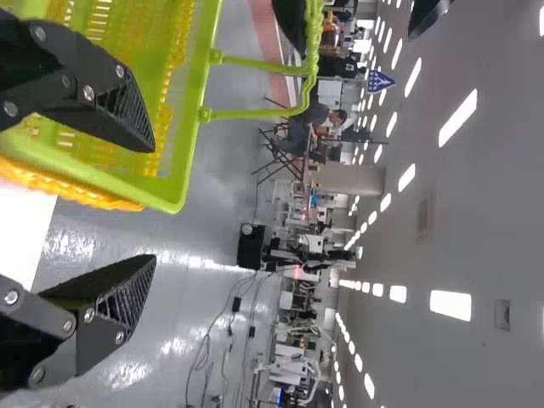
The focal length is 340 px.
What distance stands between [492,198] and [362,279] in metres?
5.68

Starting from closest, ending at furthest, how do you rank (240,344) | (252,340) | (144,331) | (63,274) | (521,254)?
(63,274) < (144,331) < (521,254) < (240,344) < (252,340)

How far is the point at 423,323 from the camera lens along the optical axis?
15.613 feet

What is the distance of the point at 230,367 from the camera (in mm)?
4764

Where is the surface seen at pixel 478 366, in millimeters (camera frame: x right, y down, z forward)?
(1942, 1581, 3172)

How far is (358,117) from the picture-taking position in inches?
355.86

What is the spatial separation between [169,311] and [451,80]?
4.93 metres

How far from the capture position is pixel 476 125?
12.900 feet

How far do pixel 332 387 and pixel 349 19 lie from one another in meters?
9.16

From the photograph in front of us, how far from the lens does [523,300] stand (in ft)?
8.70

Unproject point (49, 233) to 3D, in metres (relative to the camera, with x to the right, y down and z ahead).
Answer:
(-0.942, 0.131, 1.384)

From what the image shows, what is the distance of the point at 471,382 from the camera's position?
129.08 inches

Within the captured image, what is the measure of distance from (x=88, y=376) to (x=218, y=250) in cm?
193.6

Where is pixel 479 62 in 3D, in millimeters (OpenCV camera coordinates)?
(2496, -1714, 4059)

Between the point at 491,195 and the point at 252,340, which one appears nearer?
the point at 491,195

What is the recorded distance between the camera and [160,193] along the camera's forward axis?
16.65 inches

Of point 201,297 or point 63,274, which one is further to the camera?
point 201,297

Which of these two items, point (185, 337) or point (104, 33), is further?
point (185, 337)

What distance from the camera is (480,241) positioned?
3474 mm

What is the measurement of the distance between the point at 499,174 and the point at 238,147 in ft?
8.98

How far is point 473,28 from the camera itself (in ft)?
14.45

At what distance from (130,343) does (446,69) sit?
5.60 meters

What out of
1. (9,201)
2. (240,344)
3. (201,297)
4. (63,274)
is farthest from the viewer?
(240,344)
